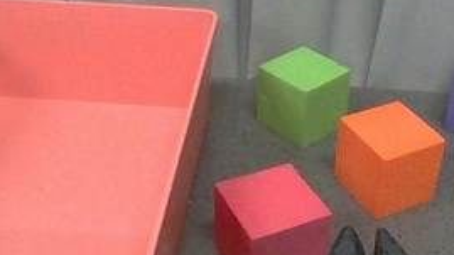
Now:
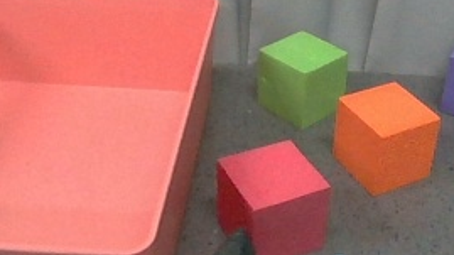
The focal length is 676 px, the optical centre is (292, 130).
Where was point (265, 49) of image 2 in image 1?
[265, 66]
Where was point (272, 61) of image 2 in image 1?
[272, 78]
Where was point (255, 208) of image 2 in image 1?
[254, 237]
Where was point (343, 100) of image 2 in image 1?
[345, 120]
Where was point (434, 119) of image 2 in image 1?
[439, 140]
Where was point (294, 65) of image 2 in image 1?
[295, 82]
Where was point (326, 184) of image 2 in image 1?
[327, 212]
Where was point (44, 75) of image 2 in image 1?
[38, 90]
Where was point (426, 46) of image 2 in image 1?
[430, 61]
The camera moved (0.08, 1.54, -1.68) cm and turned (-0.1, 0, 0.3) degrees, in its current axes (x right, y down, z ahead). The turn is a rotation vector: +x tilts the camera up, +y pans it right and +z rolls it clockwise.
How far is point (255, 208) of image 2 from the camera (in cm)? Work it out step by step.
Same point in image 1: (254, 237)
Lens distortion: small
With the camera's turn undone = (254, 237) rotated by (0.1, 0, -0.3) degrees = (255, 236)
Shift in y = 236 − 208 = 28 px
Pixels from centre = 236 − 130 = 106 px
Depth = (focal length × move down − pixels from centre × move ahead) ÷ shift = (676 × 1.54 − 106 × (-1.68)) ÷ 28 = (1041.04 − (-178.08)) ÷ 28 = 1219.12 ÷ 28 = 43.5 cm
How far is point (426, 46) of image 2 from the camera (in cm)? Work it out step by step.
Same point in image 1: (430, 61)
Lens distortion: small
With the camera's turn undone = (430, 61) rotated by (0.1, 0, -0.3) degrees = (430, 59)
Shift in y = 59 − 46 = 13 px
Pixels from centre = 59 − 130 = -71 px
Depth = (focal length × move down − pixels from centre × move ahead) ÷ shift = (676 × 1.54 − (-71) × (-1.68)) ÷ 13 = (1041.04 − 119.28) ÷ 13 = 921.76 ÷ 13 = 70.9 cm
